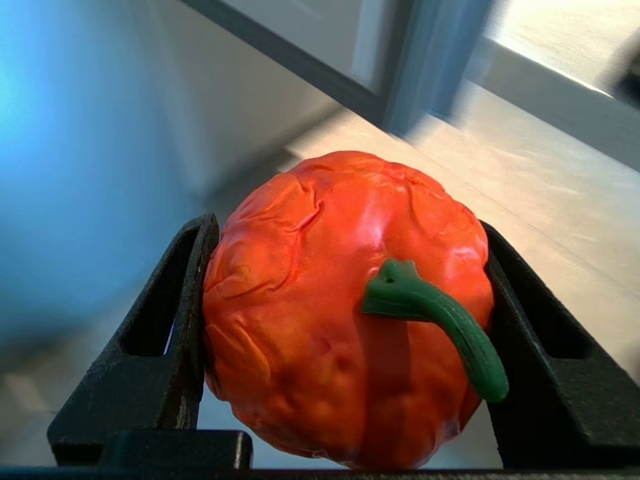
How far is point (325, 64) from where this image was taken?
34.1 cm

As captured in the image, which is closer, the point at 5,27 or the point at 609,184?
the point at 5,27

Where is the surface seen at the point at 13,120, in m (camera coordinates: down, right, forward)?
(-0.185, -0.474, 0.642)

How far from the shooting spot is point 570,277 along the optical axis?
1234 millimetres

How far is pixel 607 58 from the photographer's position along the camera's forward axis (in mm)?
353

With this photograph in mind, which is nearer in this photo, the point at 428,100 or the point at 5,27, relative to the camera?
the point at 428,100

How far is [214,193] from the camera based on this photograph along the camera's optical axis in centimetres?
124.7

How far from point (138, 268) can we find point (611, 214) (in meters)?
1.40

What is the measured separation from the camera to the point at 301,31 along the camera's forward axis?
33.5cm

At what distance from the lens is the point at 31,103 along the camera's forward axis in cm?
65.0

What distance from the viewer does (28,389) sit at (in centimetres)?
97.6

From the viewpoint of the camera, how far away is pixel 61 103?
26.94 inches

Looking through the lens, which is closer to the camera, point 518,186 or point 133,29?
point 133,29

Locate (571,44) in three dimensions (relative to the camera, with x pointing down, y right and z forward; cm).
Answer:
(-16.1, 20.7, 36.5)

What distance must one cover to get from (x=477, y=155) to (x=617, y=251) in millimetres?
504

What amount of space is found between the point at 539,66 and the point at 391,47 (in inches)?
5.33

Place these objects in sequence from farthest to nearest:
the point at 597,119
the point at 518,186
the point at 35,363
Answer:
the point at 518,186, the point at 35,363, the point at 597,119

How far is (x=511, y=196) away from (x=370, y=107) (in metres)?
1.19

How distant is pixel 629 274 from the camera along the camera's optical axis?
125.1cm

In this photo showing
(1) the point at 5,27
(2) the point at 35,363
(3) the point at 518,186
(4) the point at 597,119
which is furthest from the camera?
(3) the point at 518,186

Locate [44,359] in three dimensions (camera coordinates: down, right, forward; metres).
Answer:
(0.289, -0.672, 1.016)

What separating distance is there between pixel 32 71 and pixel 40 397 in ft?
2.43

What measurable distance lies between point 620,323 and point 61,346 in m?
1.44
